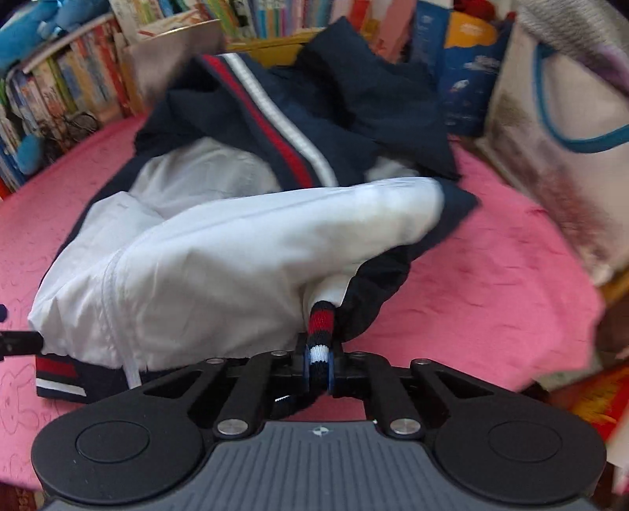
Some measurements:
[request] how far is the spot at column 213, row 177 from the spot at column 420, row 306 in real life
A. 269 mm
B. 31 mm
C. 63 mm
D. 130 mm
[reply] A
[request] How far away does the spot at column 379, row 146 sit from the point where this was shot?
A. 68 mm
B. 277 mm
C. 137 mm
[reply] B
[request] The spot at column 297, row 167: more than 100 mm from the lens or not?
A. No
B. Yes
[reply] B
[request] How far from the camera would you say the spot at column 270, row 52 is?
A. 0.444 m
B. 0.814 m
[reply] A
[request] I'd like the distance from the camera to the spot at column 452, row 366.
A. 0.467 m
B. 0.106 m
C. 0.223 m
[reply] C
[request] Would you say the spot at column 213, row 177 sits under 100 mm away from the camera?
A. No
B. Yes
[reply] A
